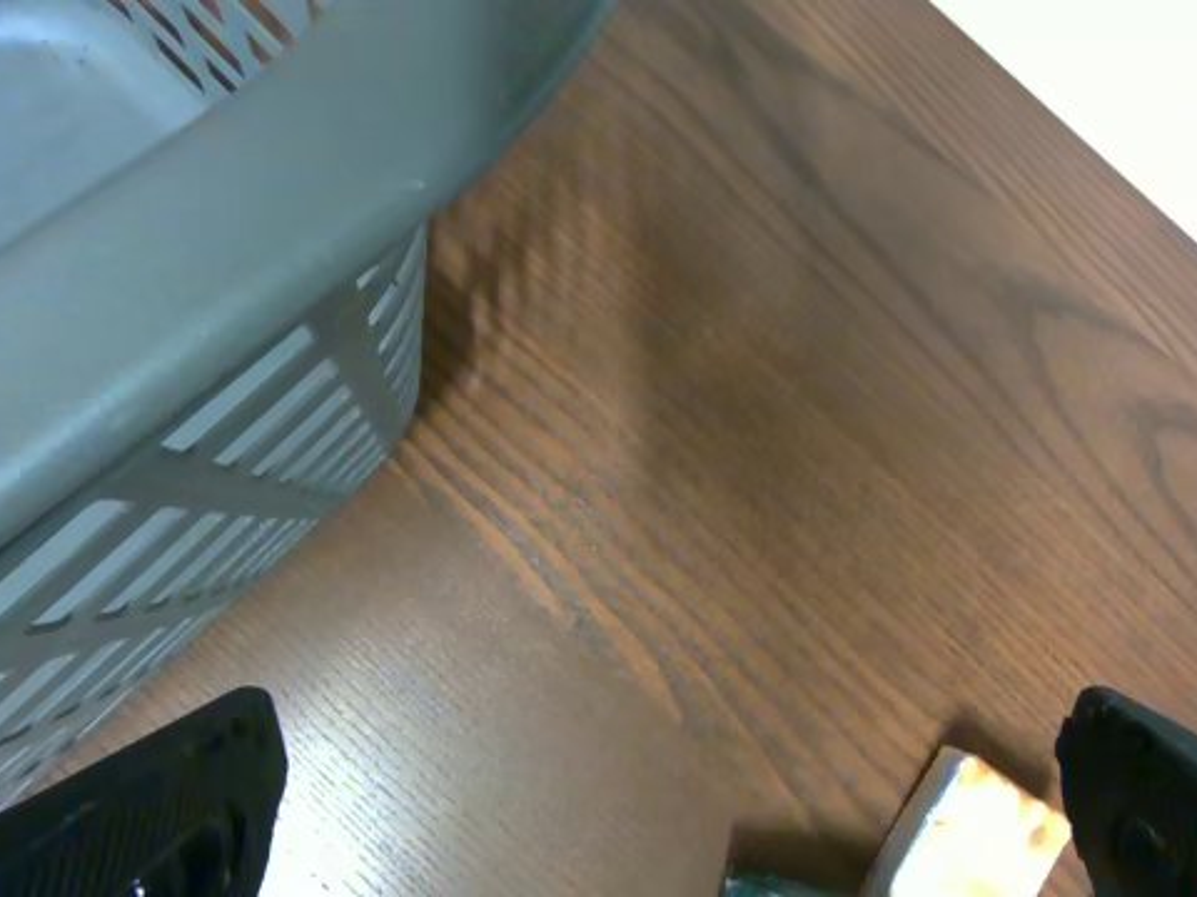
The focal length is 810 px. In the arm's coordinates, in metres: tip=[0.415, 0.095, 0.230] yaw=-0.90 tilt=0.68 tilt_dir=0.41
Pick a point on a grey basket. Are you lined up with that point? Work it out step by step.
Grey basket: at (140, 335)
Going straight down, the gripper lands at: (538, 647)
Gap right in the picture ~ -0.054 m
Gap up in the picture ~ 0.040 m
Picture right, in the arm's axes = (cos(yaw), sin(yaw)) = (cos(-0.90), sin(-0.90)) = (0.622, -0.783)
Picture up, in the arm's axes = (-sin(yaw), cos(yaw)) = (0.783, 0.622)
Move = gap right * picture right + gap up * picture up = -0.054 * (0.622, -0.783) + 0.040 * (0.783, 0.622) = (-0.002, 0.067) m
Goal = tip + move = (0.415, 0.095) + (-0.002, 0.067) = (0.413, 0.162) m
Distance to move = sqrt((-0.002)**2 + 0.067**2) = 0.067 m
Lined up (within 0.02 m)? 0.067 >= 0.02, so no
